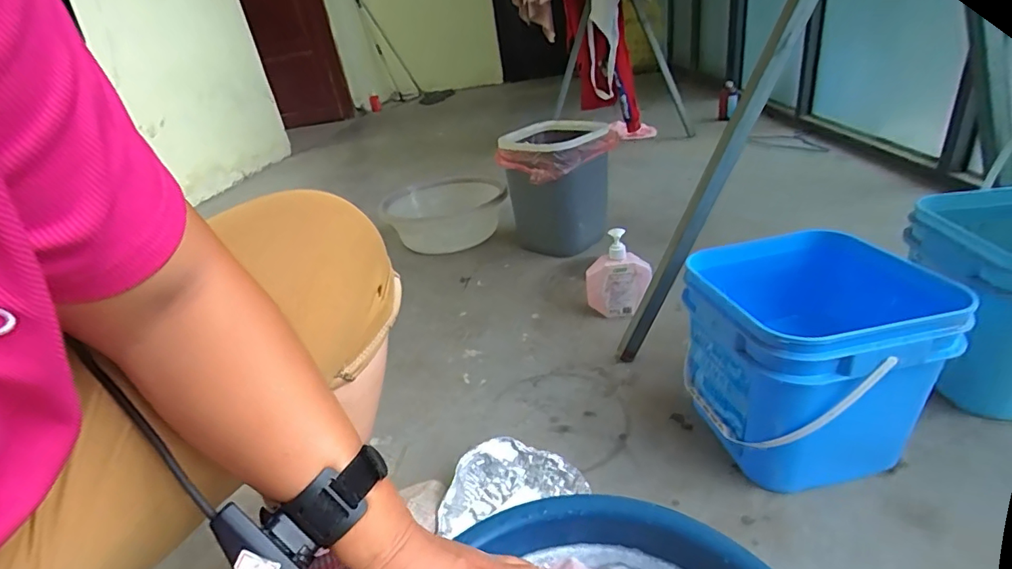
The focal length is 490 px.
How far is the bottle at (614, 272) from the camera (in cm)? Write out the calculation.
Edge pixels: (625, 231), (587, 301)
Physical size ≈ 15.4 cm
Size in pixels = sqrt((625 - 587)^2 + (301 - 231)^2) = 80 px
Depth = focal length * physical size / size in pixels = 490 * 15.4 / 80 = 94.3 cm
